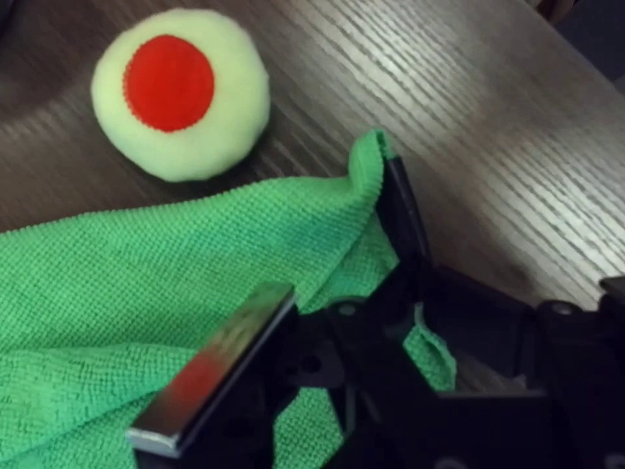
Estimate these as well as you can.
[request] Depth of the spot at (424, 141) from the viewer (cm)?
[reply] 17.8
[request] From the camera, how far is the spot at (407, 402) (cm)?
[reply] 8.3
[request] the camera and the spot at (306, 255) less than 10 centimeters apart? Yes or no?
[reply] no
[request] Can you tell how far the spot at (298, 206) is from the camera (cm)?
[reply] 16.2
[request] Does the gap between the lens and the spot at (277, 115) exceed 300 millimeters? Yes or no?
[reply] no
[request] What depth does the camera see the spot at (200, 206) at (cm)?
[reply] 17.2
